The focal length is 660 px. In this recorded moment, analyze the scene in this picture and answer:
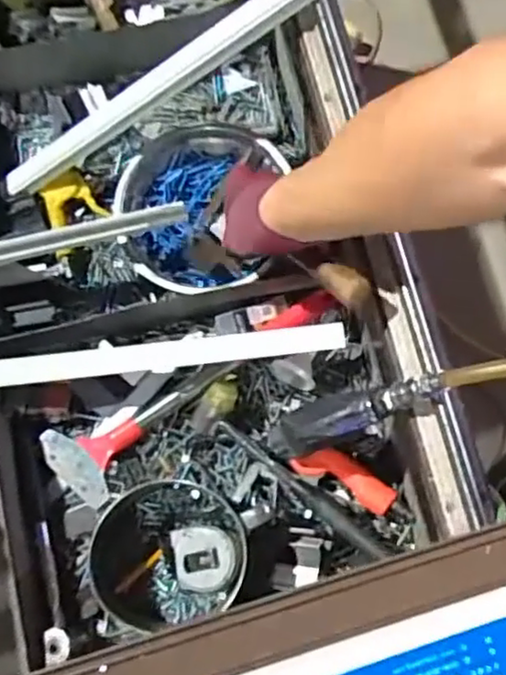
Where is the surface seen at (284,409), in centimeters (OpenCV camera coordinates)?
(3.8, 8.3, 75.5)

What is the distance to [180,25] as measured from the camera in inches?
32.54

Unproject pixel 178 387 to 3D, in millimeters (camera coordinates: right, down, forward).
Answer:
(-81, 57, 753)

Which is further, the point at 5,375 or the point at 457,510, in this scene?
the point at 5,375

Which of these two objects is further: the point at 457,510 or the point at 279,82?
the point at 279,82

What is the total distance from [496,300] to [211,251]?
28.44 inches

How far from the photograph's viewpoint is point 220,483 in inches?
29.29

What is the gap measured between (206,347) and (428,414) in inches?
9.85

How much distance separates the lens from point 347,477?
0.706 meters

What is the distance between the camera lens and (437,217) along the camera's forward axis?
0.428 meters

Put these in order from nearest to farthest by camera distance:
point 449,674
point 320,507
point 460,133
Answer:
point 449,674 < point 460,133 < point 320,507

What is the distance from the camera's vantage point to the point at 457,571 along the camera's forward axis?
1.013ft

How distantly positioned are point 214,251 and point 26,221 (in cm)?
24.0

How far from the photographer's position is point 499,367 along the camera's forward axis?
483 millimetres

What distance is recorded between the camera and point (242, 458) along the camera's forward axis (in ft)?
2.455

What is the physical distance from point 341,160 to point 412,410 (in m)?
0.228

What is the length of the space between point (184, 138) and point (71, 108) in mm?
150

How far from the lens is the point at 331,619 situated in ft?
0.996

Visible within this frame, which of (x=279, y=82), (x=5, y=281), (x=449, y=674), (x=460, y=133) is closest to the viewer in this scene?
(x=449, y=674)

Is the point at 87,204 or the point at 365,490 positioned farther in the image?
the point at 87,204

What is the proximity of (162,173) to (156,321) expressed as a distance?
0.604 feet

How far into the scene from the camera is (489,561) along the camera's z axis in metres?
0.309

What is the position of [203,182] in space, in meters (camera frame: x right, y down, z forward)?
(-0.055, -0.184, 0.812)
